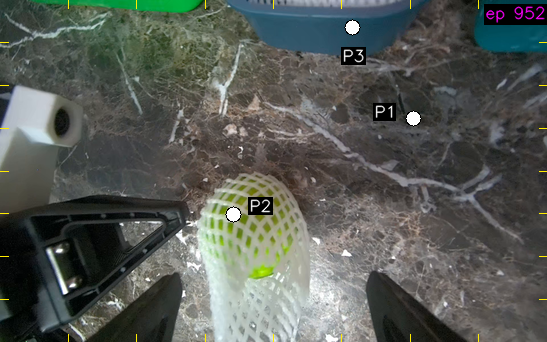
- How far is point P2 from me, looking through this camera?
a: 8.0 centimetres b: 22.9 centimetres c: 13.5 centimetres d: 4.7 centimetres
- c: 13.5 centimetres
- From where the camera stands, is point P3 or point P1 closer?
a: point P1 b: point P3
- b: point P3
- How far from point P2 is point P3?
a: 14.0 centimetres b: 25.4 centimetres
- a: 14.0 centimetres
